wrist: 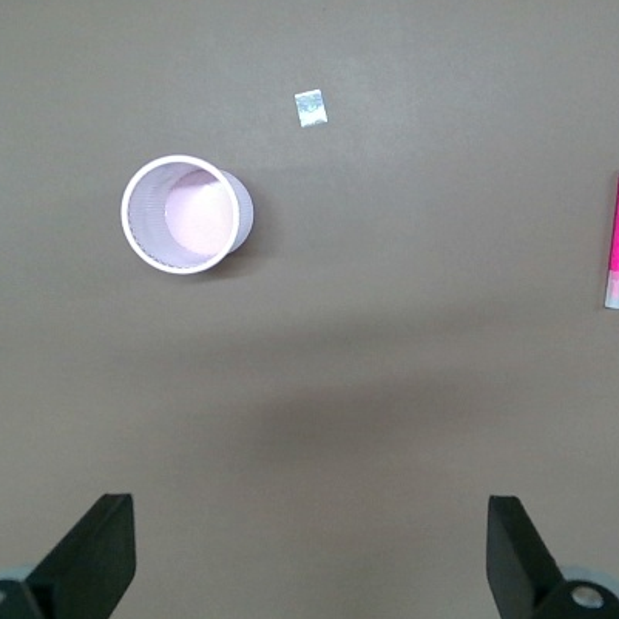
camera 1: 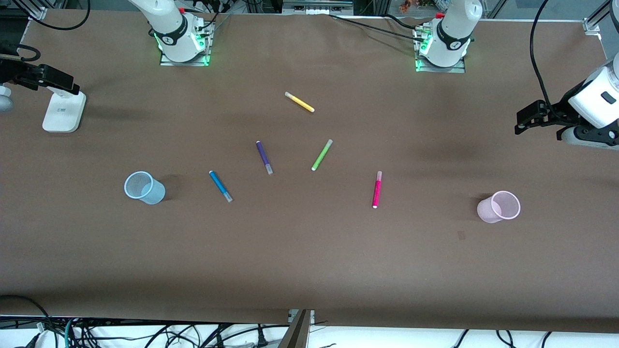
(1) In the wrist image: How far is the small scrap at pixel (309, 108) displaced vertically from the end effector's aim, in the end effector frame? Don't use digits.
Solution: One hundred eighty-five millimetres up
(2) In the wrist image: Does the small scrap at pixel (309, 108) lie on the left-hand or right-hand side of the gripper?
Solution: Left
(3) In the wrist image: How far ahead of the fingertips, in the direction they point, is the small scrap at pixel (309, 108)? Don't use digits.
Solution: Three hundred eighty-eight millimetres
